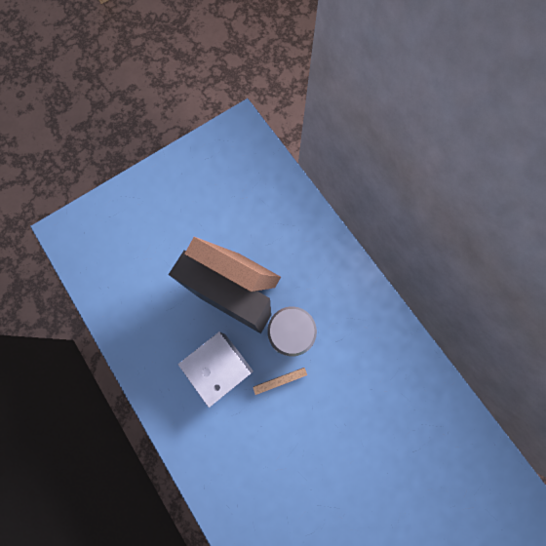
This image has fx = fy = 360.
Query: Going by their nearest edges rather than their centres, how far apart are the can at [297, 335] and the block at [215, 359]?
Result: 5.2 centimetres
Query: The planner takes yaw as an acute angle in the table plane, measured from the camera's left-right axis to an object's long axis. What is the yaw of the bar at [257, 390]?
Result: 20°
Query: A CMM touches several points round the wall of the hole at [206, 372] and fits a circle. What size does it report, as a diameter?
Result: 1.3 centimetres
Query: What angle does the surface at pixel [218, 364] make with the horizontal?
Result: 0°
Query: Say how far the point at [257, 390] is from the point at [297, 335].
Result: 13.8 centimetres
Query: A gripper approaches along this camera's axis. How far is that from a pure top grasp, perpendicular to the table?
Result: 13°
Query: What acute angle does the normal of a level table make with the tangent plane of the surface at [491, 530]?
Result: 90°
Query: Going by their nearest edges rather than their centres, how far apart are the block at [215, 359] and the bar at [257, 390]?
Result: 2.0 centimetres
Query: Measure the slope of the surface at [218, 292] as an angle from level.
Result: 0°
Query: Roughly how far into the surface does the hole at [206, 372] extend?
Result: 0.4 centimetres
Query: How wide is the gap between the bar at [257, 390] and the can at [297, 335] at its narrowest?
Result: 2.4 centimetres
